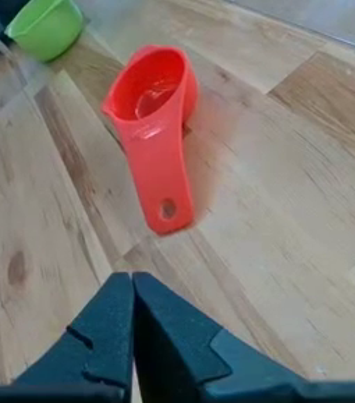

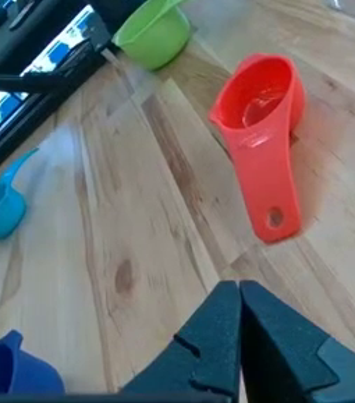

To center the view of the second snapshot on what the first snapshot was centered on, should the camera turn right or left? right
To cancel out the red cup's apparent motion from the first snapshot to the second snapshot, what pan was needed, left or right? right
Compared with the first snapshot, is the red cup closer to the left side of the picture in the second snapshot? no
